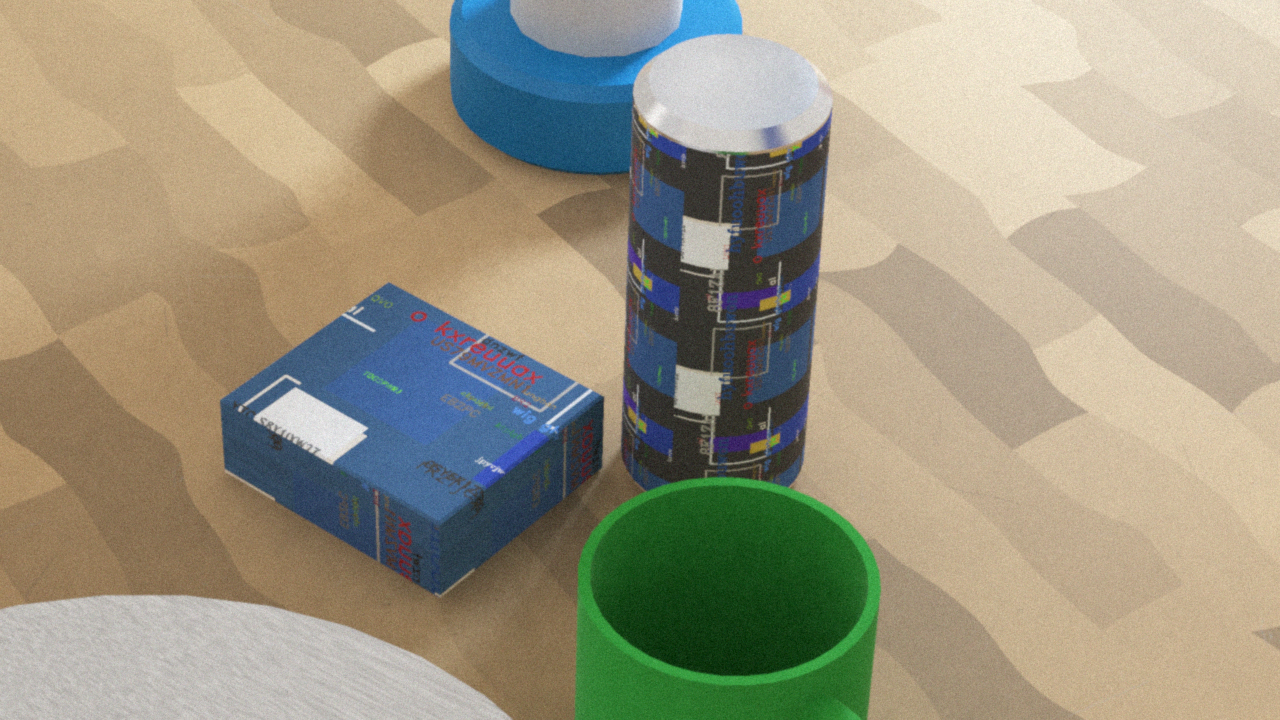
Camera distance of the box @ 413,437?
89.5 cm
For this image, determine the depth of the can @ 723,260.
85.3 cm
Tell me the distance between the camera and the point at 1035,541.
91.1 cm
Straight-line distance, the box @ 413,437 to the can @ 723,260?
10.6 cm
